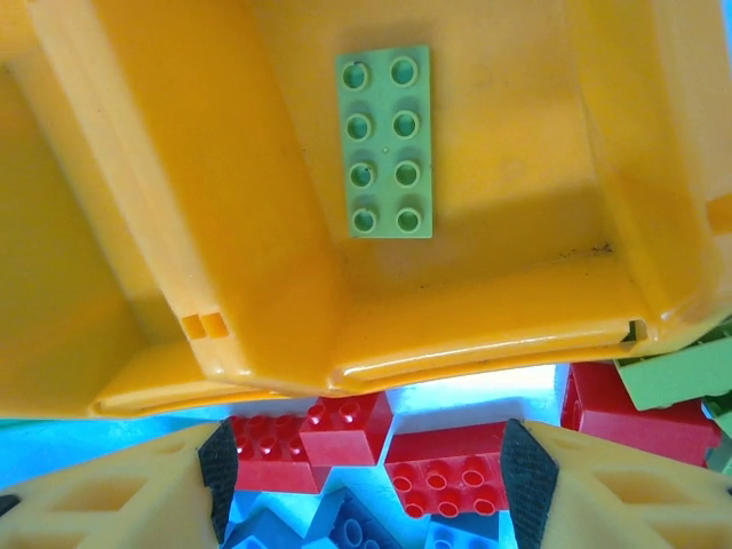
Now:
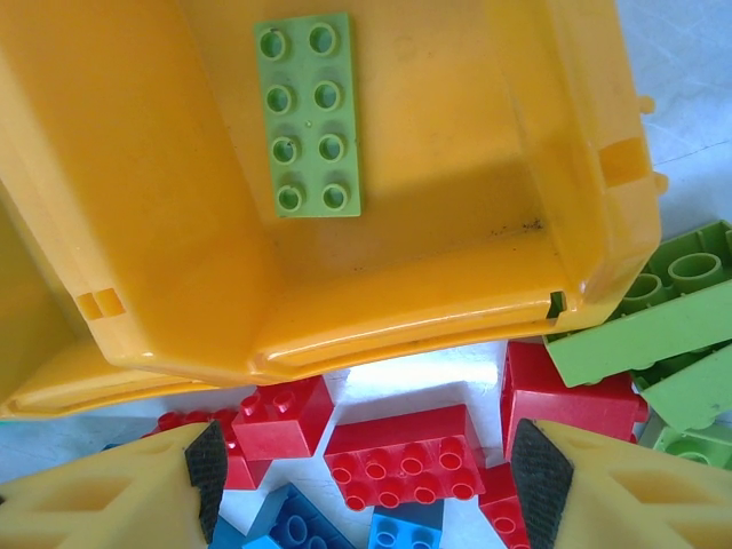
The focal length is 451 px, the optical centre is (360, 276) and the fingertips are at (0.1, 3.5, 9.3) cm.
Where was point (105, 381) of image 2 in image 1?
[184, 388]
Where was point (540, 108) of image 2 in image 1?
[628, 146]
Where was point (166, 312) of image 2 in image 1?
[261, 333]
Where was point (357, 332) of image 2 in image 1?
[431, 352]
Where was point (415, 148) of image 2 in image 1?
[487, 172]
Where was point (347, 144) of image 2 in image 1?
[422, 170]
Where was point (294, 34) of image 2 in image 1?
[376, 67]
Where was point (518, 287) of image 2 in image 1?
[594, 314]
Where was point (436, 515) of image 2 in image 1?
[493, 526]
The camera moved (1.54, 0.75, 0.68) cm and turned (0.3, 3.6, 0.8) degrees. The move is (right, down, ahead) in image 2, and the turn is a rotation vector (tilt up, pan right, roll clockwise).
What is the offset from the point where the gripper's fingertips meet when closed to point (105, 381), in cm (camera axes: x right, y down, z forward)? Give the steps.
In image 1: (184, 388)
Lens distortion: small
With the camera's turn undone = (184, 388) rotated by (-0.3, -3.6, -0.8) degrees = (152, 396)
Disparity in x = 152 - 105 = 47 px
Pixels from centre = 152 - 360 = -208 px
Depth = (focal length × move right - pixels from centre × move ahead) / disparity = (451 × 1.54 - (-208) × 0.68) / 47 = (694.54 - (-141.44)) / 47 = 835.98 / 47 = 17.8 cm
Right of the camera = (x - centre x) × depth / focal length = (105 - 360) × 17.8 / 451 = -10.1 cm
Down from the camera = (y - centre y) × depth / focal length = (381 - 276) × 17.8 / 451 = 4.1 cm
Offset = (right, down, depth) - fingertips = (-10.1, 4.1, 17.8) - (0.1, 3.5, 9.3) = (-10.2, 0.6, 8.5) cm
Is that point where the fingertips would close? no
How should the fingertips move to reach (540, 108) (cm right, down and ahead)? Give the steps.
In image 1: (628, 146)
Lens distortion: small
With the camera's turn undone = (628, 146) rotated by (-0.3, -3.6, -0.8) degrees = (589, 150)
Disparity in x = 589 - 540 = 49 px
Pixels from centre = 589 - 360 = 229 px
Depth = (focal length × move right - pixels from centre × move ahead) / disparity = (451 × 1.54 - 229 × 0.68) / 49 = (694.54 - 155.72) / 49 = 538.82 / 49 = 11.0 cm
Right of the camera = (x - centre x) × depth / focal length = (540 - 360) × 11.0 / 451 = 4.4 cm
Down from the camera = (y - centre y) × depth / focal length = (108 - 276) × 11.0 / 451 = -4.1 cm
Offset = (right, down, depth) - fingertips = (4.4, -4.1, 11.0) - (0.1, 3.5, 9.3) = (4.3, -7.6, 1.7) cm
Is that point where the fingertips would close? no
